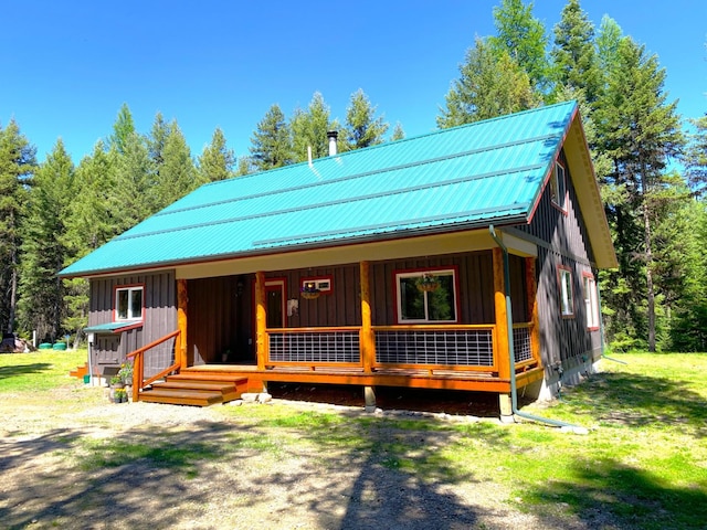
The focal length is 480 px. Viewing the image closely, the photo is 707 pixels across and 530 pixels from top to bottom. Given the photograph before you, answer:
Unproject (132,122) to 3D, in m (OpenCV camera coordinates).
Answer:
(-21.77, -14.06, 47.19)

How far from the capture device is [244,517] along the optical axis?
4316mm

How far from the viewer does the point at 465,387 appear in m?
8.21

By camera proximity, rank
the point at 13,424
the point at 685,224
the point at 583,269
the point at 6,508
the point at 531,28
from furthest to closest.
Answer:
1. the point at 531,28
2. the point at 685,224
3. the point at 583,269
4. the point at 13,424
5. the point at 6,508

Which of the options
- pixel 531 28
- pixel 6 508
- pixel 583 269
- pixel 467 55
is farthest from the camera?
pixel 531 28

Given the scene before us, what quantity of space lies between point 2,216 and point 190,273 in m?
31.4

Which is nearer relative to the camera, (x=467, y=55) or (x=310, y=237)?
(x=310, y=237)

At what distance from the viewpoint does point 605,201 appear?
2380 centimetres

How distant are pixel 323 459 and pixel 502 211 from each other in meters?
4.64

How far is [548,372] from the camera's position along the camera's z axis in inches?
387

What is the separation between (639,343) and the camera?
2458 cm

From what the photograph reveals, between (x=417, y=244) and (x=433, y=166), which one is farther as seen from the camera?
(x=433, y=166)

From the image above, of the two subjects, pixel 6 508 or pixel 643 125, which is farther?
pixel 643 125

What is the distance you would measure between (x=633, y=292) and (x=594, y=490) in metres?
23.4

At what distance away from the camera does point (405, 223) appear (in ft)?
28.8

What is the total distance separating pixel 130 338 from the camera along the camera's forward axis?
12977 millimetres

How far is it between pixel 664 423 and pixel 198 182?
108 feet

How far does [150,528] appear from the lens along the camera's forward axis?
4105 millimetres

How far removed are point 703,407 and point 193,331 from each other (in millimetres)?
11198

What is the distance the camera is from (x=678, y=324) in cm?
2308

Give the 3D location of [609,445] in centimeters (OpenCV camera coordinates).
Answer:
(348, 246, 654)

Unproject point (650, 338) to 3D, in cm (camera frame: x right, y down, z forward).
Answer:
(1432, 355, 2319)

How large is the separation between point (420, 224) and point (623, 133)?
69.6 ft
